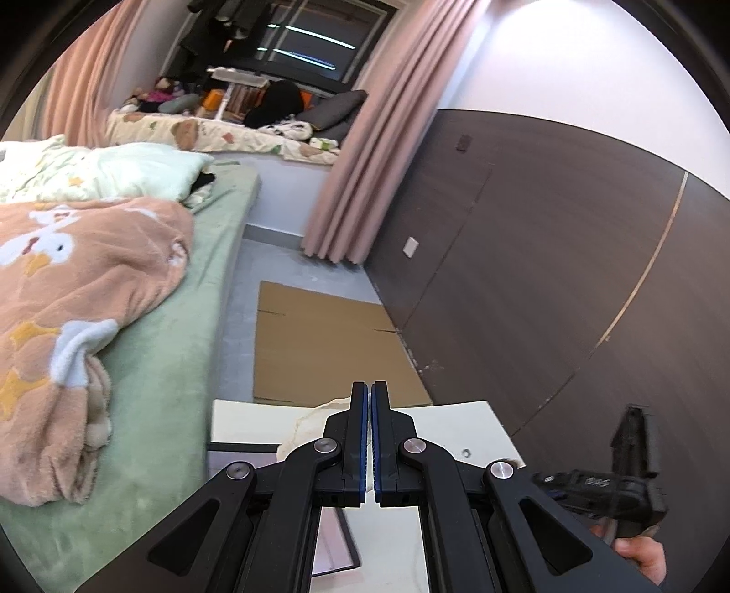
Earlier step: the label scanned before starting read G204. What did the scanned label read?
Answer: G204
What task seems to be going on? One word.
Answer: Unclear
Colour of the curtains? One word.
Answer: Pink
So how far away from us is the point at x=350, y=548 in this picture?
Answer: 159 millimetres.
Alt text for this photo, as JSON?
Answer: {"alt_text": "A black gripper over a white table in a bedroom, with a green-covered bed on the left and a dark panelled wall on the right"}
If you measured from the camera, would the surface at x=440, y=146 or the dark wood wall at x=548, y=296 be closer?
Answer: The dark wood wall at x=548, y=296.
